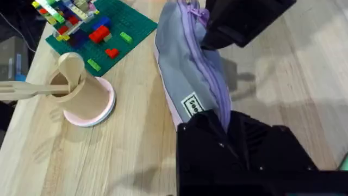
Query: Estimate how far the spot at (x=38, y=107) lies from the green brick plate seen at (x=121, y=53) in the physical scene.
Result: about 0.160 meters
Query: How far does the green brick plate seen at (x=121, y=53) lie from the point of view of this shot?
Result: about 0.341 meters
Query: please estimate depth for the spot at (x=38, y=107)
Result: about 0.322 meters
